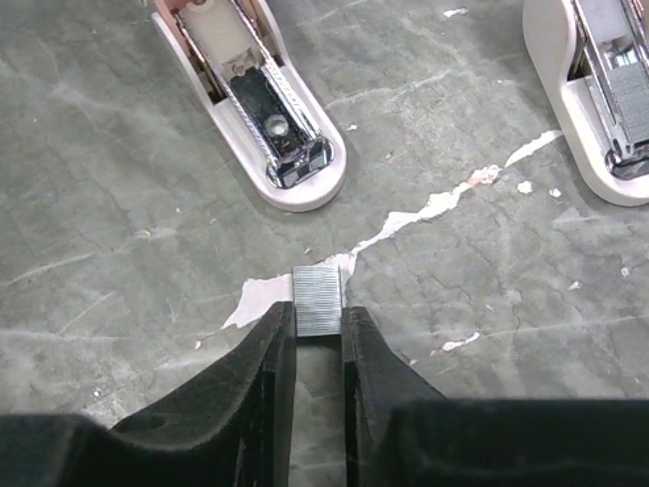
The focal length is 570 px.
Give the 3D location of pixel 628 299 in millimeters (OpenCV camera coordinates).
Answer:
(84, 15, 154)

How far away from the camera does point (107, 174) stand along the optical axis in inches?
6.50

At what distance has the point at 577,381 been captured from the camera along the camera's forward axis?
0.149 meters

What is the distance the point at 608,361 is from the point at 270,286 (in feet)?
0.307

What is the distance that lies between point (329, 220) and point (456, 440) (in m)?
0.130

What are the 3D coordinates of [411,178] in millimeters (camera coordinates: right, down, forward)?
(25, -19, 163)

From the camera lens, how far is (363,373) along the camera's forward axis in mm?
94

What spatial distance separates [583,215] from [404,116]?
0.058m

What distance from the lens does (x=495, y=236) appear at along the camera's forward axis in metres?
0.159

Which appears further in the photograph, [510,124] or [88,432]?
[510,124]

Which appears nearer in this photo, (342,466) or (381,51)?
(342,466)

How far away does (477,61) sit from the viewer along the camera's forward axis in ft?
0.560

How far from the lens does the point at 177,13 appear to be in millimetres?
151

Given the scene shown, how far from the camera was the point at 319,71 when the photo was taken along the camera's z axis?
171 mm

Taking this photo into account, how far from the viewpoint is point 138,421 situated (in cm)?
7.5

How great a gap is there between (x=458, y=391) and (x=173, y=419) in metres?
0.093

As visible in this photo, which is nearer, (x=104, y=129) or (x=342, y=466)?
(x=342, y=466)
